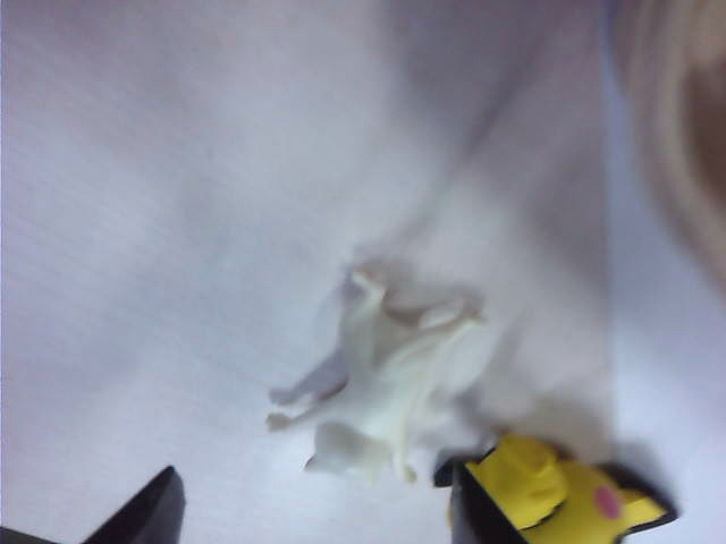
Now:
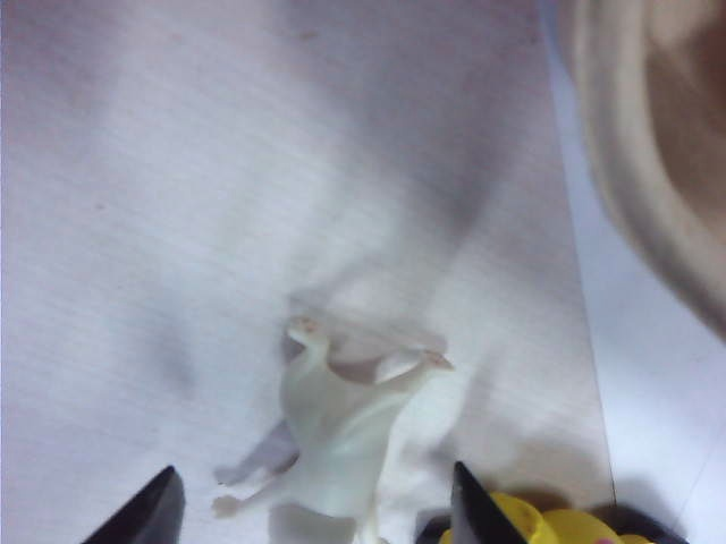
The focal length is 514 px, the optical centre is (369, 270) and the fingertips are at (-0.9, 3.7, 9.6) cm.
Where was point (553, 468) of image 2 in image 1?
[563, 423]
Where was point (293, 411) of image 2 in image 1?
[347, 345]
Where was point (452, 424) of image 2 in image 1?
[479, 373]
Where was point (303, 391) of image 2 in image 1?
[358, 328]
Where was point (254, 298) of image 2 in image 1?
[324, 245]
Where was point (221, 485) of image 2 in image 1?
[275, 404]
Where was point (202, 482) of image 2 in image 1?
[259, 399]
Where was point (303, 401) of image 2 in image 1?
[358, 336]
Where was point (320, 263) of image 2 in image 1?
[385, 220]
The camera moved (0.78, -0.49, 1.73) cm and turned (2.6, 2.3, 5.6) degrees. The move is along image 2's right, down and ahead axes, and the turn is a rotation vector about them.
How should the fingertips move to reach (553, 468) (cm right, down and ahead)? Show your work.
Match in image 1: (563, 423)
Lens distortion: small
Corrected for the turn = (563, 423) rotated by (-2.6, -2.3, -5.6) degrees = (557, 427)
Disparity in y = 427 - 468 = -41 px
Pixels from centre = 427 - 270 = 157 px
Depth = (focal length · move down - pixels from centre · move ahead) / disparity = (514 · (-0.49) - 157 · 1.73) / (-41) = (-251.86 - 271.61) / (-41) = -523.47 / (-41) = 12.8 cm
Right of the camera = (x - centre x) · depth / focal length = (553 - 369) · 12.8 / 514 = 4.6 cm
Down from the camera = (y - centre y) · depth / focal length = (468 - 270) · 12.8 / 514 = 4.9 cm
From the fingertips = (right, down, depth) - fingertips = (4.6, 4.9, 12.8) - (-0.9, 3.7, 9.6) = (5.5, 1.2, 3.2) cm
Between the fingers? no
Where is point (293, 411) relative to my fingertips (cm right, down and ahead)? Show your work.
Match in image 1: (347, 345)
Lens distortion: small
Corrected for the turn = (347, 345) rotated by (-2.6, -2.3, -5.6) degrees = (335, 372)
Disparity in x = 335 - 293 = 42 px
Pixels from centre = 335 - 369 = -34 px
Depth = (focal length · move right - pixels from centre · move ahead) / disparity = (514 · 0.78 - (-34) · 1.73) / 42 = (400.92 - (-58.82)) / 42 = 459.74 / 42 = 10.9 cm
Right of the camera = (x - centre x) · depth / focal length = (293 - 369) · 10.9 / 514 = -1.6 cm
Down from the camera = (y - centre y) · depth / focal length = (411 - 270) · 10.9 / 514 = 3.0 cm
From the fingertips = (right, down, depth) - fingertips = (-1.6, 3.0, 10.9) - (-0.9, 3.7, 9.6) = (-0.7, -0.7, 1.3) cm
Between the fingers? no
